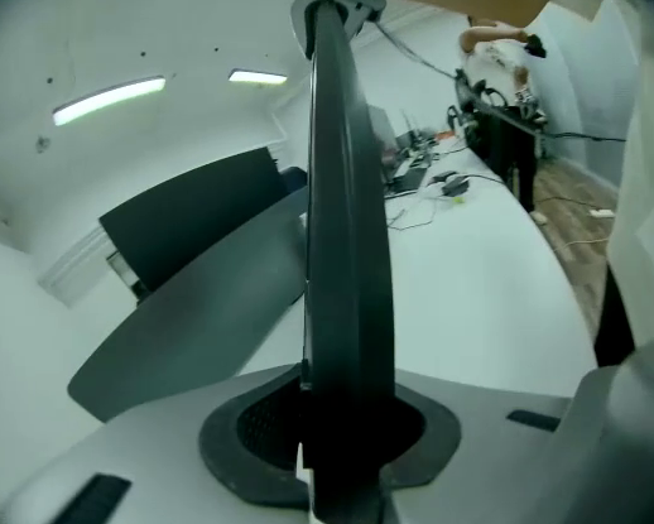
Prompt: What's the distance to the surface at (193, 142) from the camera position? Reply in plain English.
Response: Maybe 2633 mm.

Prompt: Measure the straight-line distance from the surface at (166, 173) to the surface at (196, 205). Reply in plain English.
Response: About 3091 mm apart.

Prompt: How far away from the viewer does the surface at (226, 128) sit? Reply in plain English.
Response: About 3105 mm.

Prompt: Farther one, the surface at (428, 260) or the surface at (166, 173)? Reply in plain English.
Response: That would be the surface at (166, 173).

